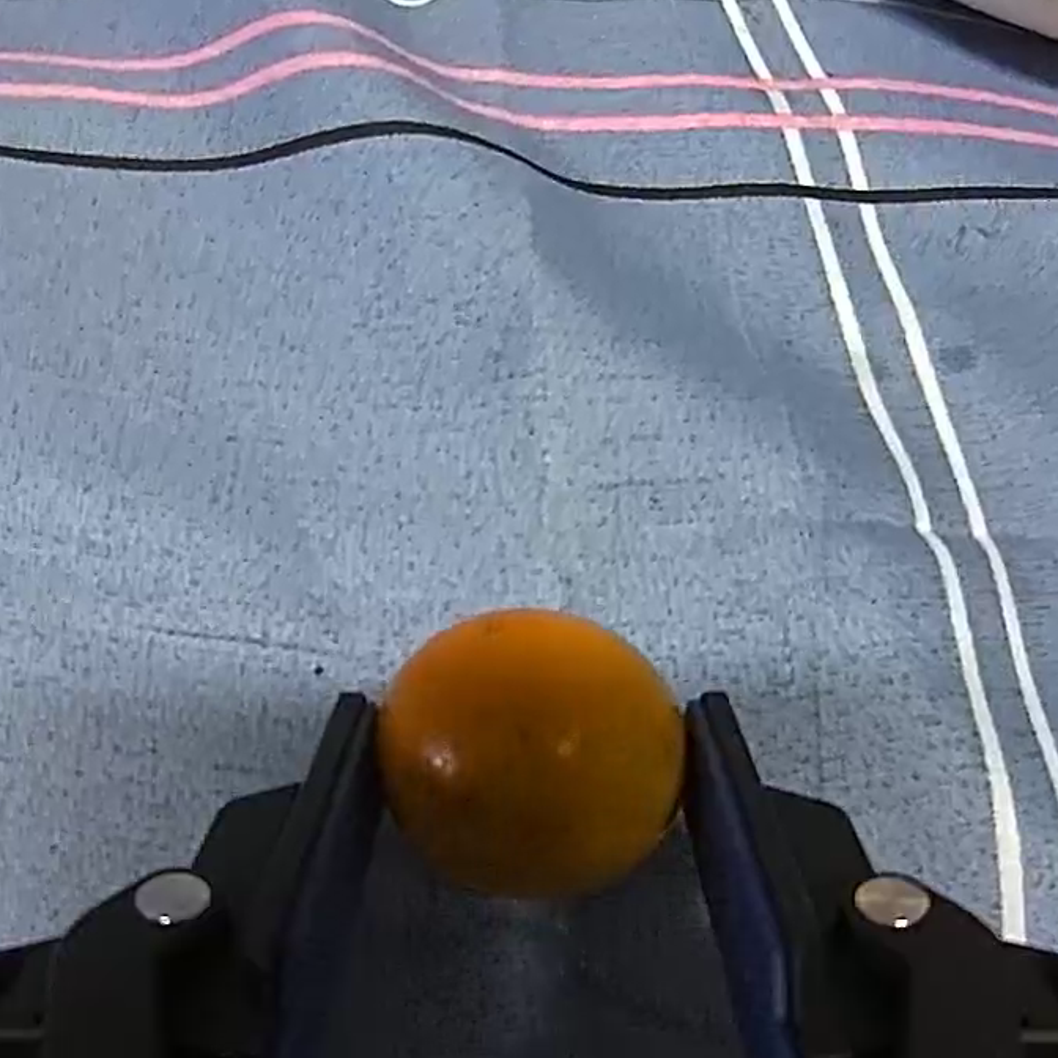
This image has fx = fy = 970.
<question>How wide is the orange fruit at column 532, row 751, for grasping purposes, in centimetres?</question>
<answer>Close to 3.6 cm.</answer>
<question>Camera distance of the orange fruit at column 532, row 751, in centimetres?</question>
<answer>Maybe 10.2 cm.</answer>
